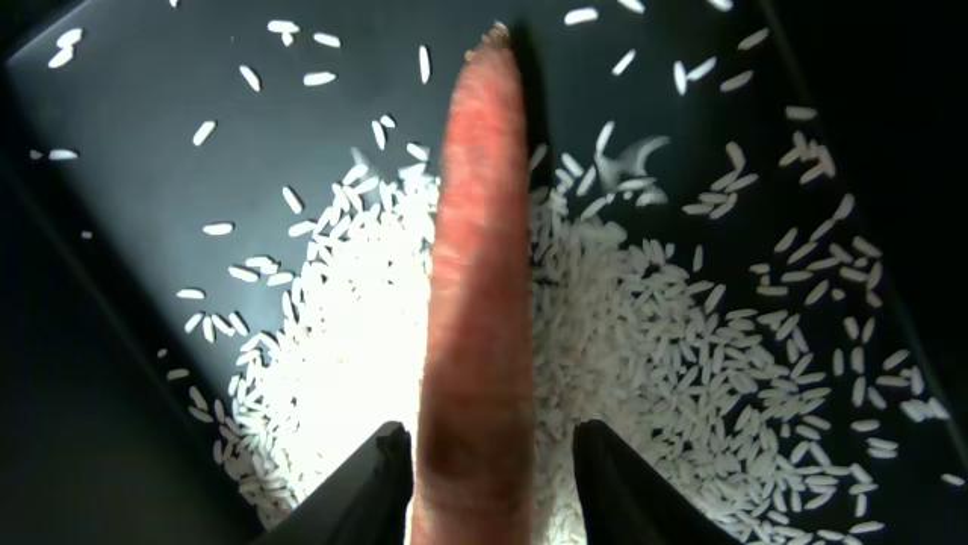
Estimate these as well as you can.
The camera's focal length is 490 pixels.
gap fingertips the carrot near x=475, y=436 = 0.4 centimeters.
